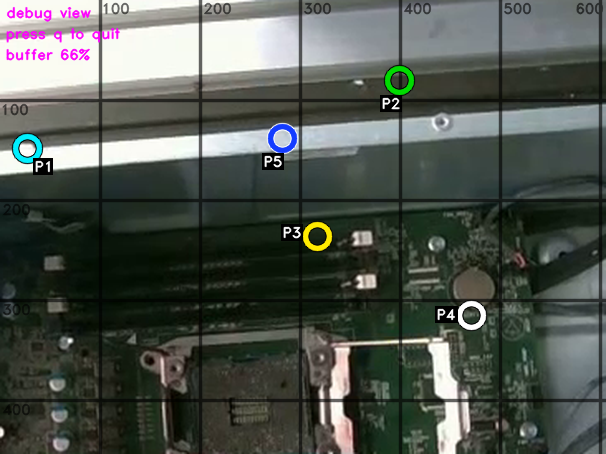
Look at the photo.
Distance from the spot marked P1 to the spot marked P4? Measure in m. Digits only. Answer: 0.231
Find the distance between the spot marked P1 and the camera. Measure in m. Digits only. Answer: 0.177
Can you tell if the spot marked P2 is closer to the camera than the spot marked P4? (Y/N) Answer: Y
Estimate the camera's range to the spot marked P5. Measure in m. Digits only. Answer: 0.184
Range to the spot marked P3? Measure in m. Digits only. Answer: 0.330
